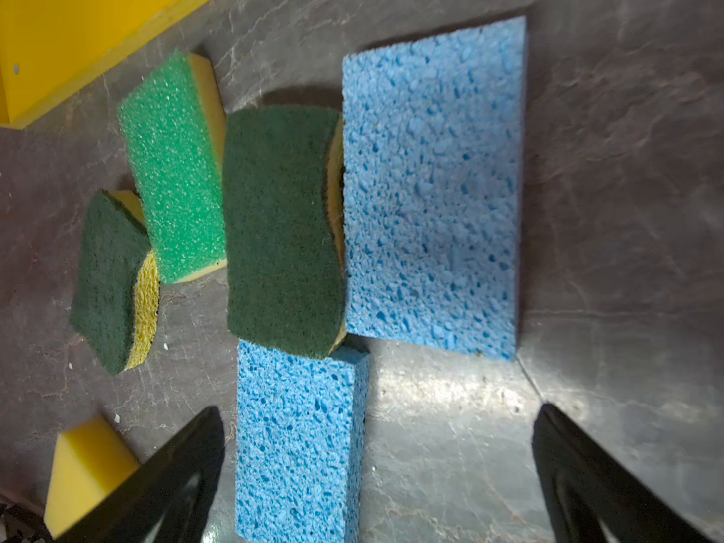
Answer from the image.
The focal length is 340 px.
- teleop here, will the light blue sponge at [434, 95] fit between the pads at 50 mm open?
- no
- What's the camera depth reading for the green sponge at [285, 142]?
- 156 mm
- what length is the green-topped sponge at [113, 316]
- 122 mm
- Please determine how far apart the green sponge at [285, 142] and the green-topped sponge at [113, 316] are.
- 186 mm
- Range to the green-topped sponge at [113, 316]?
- 234 mm
